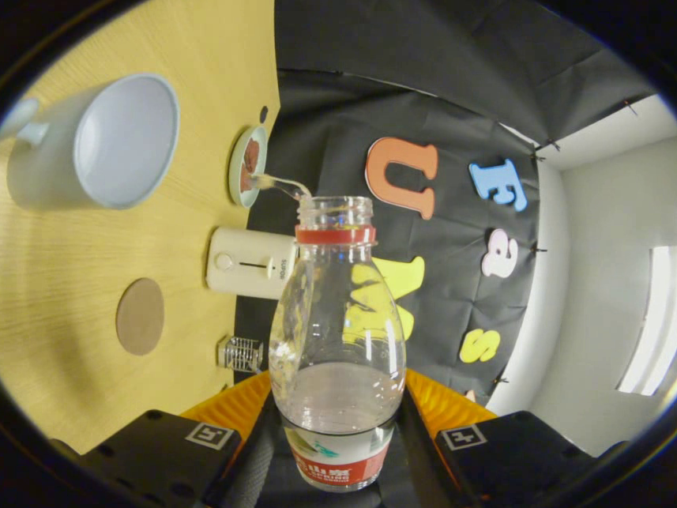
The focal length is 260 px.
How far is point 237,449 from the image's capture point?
2.30 inches

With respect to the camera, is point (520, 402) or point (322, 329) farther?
point (520, 402)

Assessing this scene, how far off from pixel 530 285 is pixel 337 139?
1308mm

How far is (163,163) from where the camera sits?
139 mm

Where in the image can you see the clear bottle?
(336, 344)

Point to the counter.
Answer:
[64, 344]

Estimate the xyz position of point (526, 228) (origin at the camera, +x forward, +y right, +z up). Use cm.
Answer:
(113.5, 101.8, 17.4)

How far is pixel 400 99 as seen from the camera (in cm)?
89.2

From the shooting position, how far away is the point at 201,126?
0.298 m

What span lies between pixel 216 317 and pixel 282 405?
516 millimetres

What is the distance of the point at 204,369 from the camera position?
442mm

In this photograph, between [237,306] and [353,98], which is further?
[353,98]

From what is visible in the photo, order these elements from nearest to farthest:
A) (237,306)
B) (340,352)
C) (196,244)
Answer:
(340,352) < (196,244) < (237,306)

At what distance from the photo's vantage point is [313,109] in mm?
854

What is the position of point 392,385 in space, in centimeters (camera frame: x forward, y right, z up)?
(9.0, 2.2, -6.0)

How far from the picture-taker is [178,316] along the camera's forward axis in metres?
0.332

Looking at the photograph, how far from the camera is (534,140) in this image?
103.0cm

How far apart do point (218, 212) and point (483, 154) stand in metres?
1.210

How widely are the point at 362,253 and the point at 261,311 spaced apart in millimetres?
776

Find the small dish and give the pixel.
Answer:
[246,165]
